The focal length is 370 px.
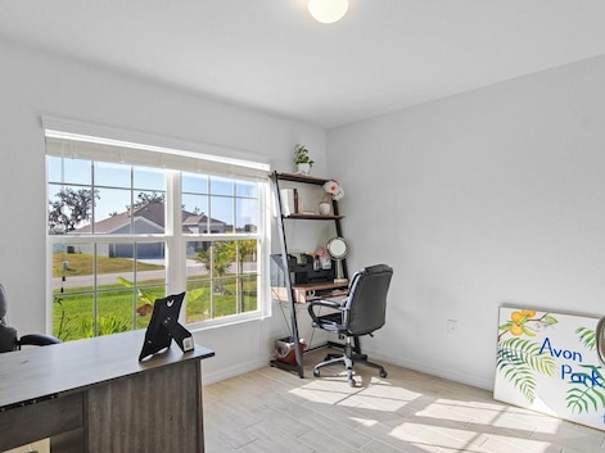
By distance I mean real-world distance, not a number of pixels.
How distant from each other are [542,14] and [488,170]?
1.27m

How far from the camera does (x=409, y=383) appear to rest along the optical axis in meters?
3.28

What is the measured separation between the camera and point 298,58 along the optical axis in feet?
8.63

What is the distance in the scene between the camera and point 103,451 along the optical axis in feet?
4.64

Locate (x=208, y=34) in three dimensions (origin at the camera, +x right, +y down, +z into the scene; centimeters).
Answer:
(-57, -118, 229)

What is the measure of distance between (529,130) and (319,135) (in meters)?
2.14

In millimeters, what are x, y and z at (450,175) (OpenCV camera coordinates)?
(1337, -464, 3393)

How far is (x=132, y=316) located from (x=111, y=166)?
3.91ft

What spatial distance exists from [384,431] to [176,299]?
67.2 inches

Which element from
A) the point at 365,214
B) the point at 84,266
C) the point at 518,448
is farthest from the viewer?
the point at 365,214

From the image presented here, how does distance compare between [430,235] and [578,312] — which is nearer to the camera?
[578,312]

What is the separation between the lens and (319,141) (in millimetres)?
4358

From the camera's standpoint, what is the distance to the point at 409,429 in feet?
8.18

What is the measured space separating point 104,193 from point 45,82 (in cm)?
81

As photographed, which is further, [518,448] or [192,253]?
[192,253]

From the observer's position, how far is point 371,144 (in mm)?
3976

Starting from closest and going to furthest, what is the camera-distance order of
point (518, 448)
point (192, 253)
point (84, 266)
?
point (518, 448) → point (84, 266) → point (192, 253)

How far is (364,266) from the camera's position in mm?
4035

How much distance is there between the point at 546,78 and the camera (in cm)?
286

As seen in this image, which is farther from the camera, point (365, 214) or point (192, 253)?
point (365, 214)

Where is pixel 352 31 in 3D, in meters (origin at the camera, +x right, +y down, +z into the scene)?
(0.31, -1.19, 2.30)

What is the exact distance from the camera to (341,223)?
426 centimetres

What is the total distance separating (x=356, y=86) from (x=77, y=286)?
268 cm
